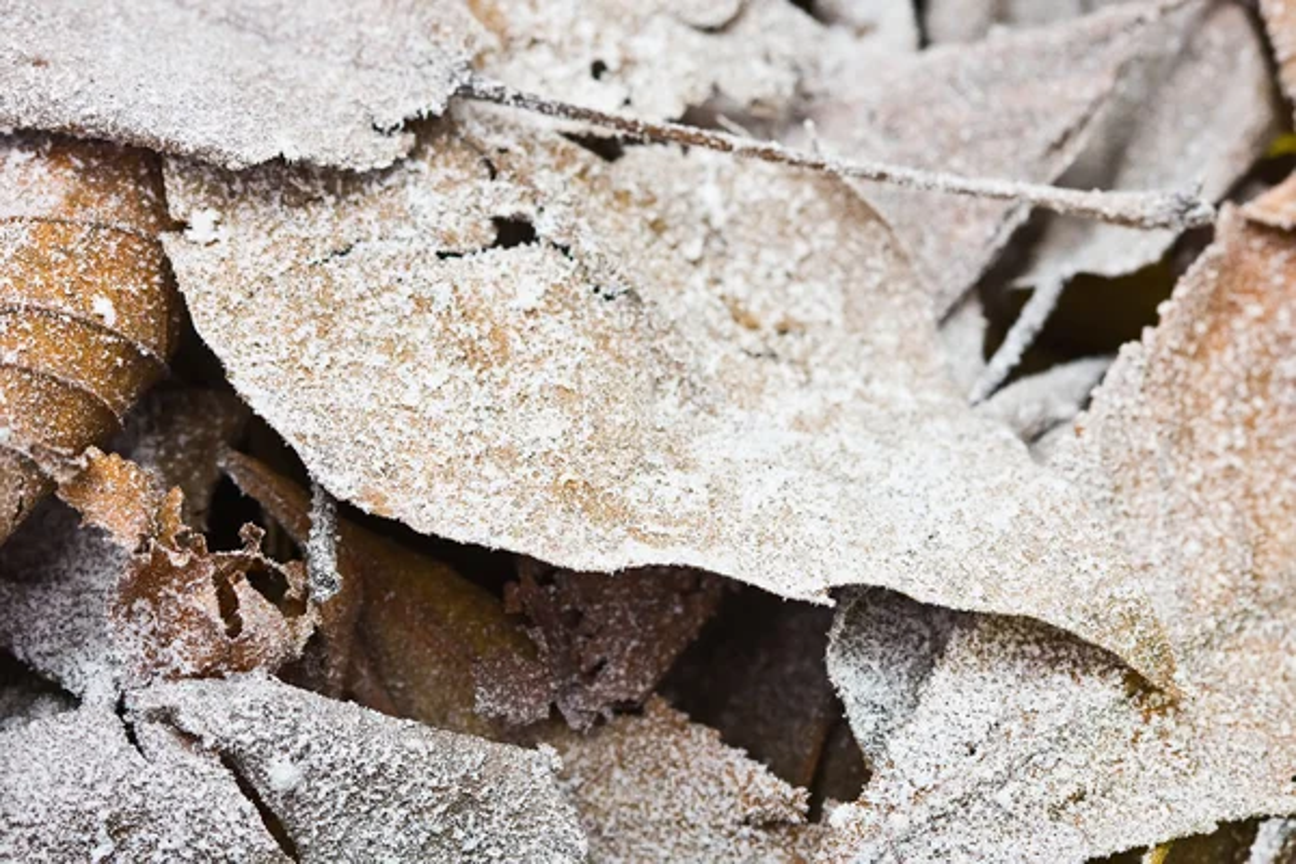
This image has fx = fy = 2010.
Report the depth value at the crumpled leaf fragment @ (636, 370). Roughly is fine.

Around 14 centimetres.

What is the depth value of the thin twig @ (882, 173)? Roughly is fine.

Around 15 centimetres.

What's the range from the camera to the surface at (741, 16)? Roughly is fine.

Around 16 centimetres.

Guess how far the surface at (1027, 169) is from the lens. Roughly is fine.

Around 16 centimetres.

Measure how far the crumpled leaf fragment @ (636, 370) and the surface at (741, 16) are from each other. Roughly is fine.

Around 4 centimetres.

